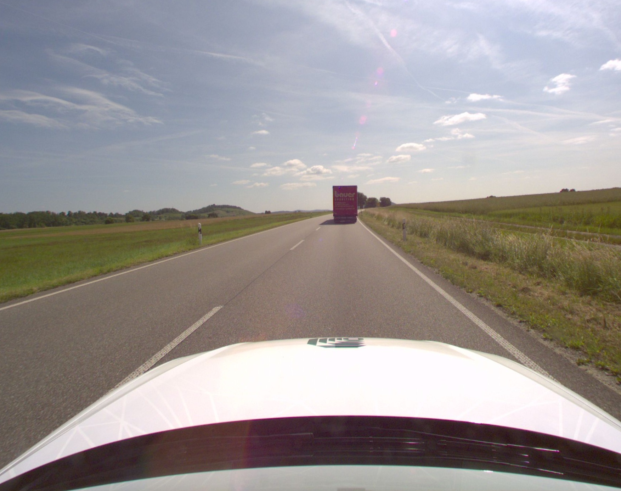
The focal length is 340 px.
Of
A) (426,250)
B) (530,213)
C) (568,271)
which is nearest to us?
(568,271)

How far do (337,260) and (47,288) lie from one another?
6.89 m

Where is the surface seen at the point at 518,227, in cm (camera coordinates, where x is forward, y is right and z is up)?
(1876, 1177, 100)

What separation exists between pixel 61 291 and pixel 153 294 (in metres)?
2.20

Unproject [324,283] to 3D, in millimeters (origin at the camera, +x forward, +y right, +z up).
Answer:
(7239, 315, -753)

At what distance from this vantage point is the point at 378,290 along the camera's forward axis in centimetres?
642

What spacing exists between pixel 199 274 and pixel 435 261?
6.23m

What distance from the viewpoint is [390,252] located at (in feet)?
38.5

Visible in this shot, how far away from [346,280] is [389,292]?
137cm

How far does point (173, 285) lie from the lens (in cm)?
765

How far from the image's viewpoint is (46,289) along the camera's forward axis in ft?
25.8

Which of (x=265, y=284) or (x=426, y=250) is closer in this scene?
(x=265, y=284)

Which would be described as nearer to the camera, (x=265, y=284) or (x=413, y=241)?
(x=265, y=284)

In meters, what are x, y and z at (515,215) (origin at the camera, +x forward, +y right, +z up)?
(24.18, 15.02, 2.17)

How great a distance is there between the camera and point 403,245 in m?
13.5

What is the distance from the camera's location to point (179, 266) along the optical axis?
33.8 feet

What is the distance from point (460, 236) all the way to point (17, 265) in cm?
2114

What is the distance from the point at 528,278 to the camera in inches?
275

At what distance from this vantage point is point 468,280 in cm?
688

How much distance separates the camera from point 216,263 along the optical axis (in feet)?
34.4

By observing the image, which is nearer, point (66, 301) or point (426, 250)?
point (66, 301)

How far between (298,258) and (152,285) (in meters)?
4.27

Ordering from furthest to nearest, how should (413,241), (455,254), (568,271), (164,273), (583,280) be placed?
1. (413,241)
2. (455,254)
3. (164,273)
4. (568,271)
5. (583,280)
